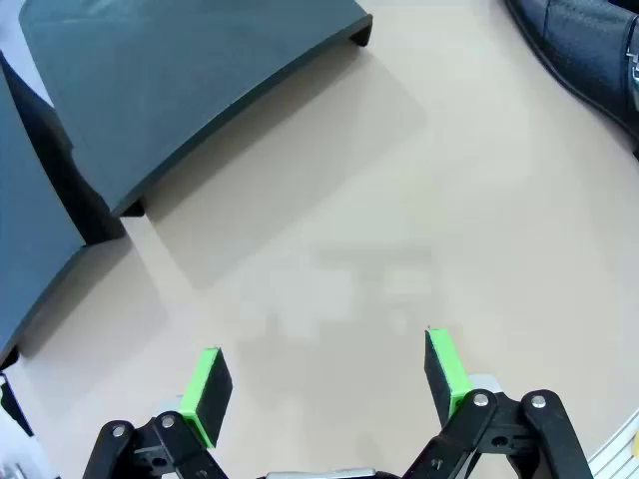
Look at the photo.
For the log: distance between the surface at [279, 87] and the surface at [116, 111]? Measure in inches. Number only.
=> 4.9
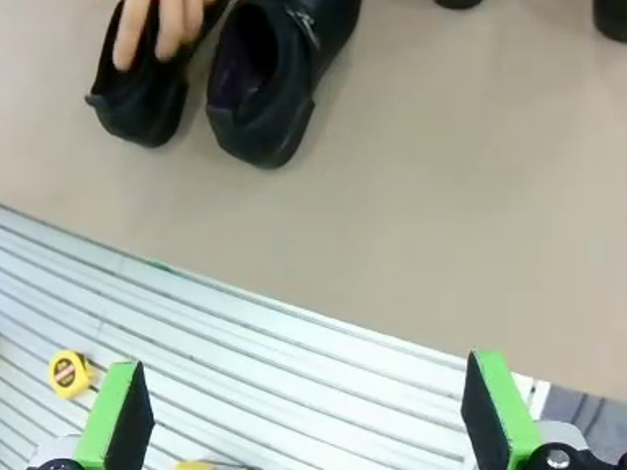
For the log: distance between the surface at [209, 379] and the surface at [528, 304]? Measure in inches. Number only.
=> 15.1
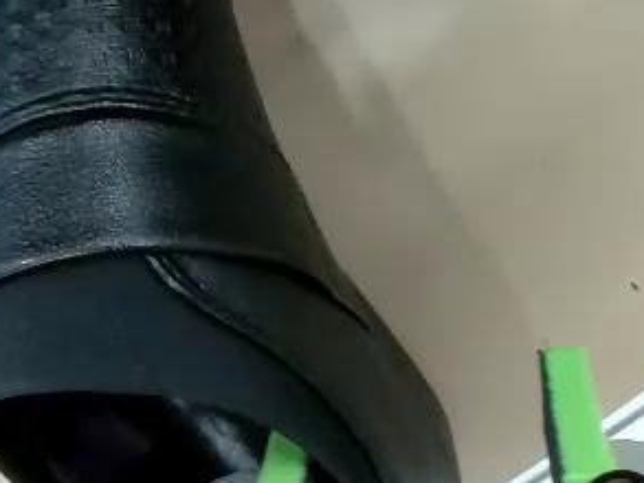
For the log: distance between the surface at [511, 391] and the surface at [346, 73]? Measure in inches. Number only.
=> 3.9
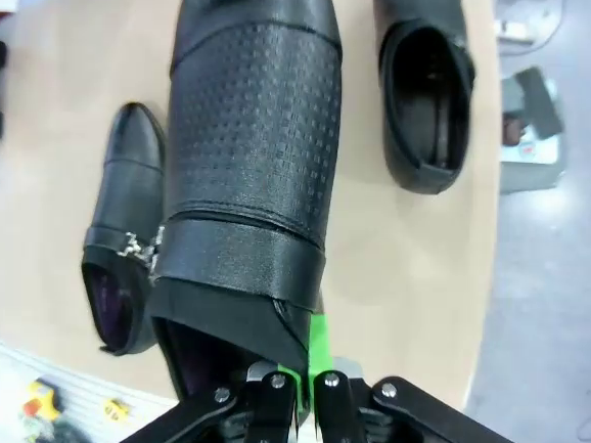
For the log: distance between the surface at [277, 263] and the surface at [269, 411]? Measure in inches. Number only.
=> 1.7
